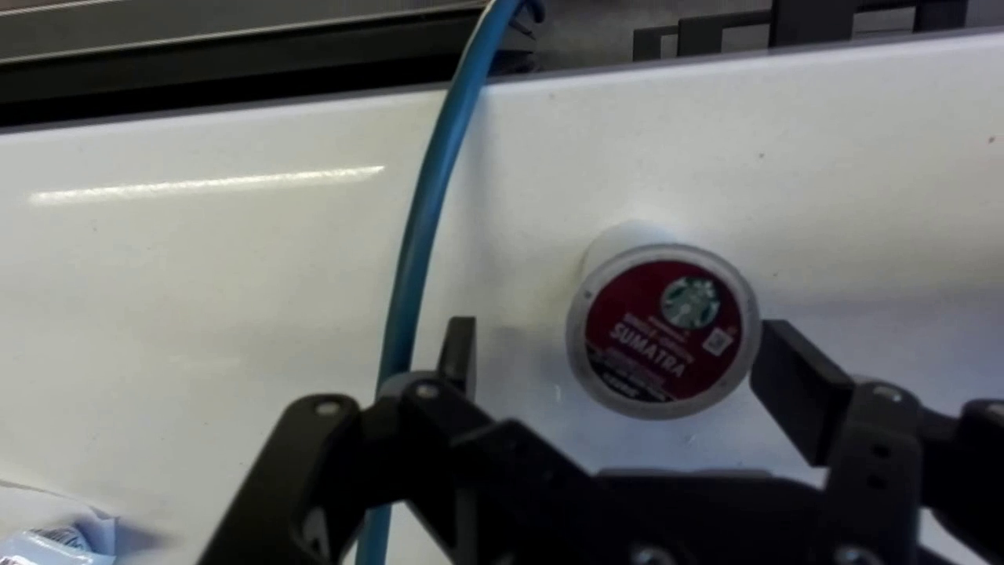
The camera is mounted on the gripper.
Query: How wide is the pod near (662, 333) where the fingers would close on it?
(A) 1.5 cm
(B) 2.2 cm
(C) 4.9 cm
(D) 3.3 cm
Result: C
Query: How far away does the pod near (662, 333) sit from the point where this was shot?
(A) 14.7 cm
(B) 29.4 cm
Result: A
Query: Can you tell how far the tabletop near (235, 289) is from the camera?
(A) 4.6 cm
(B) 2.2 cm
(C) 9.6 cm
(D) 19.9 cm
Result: D
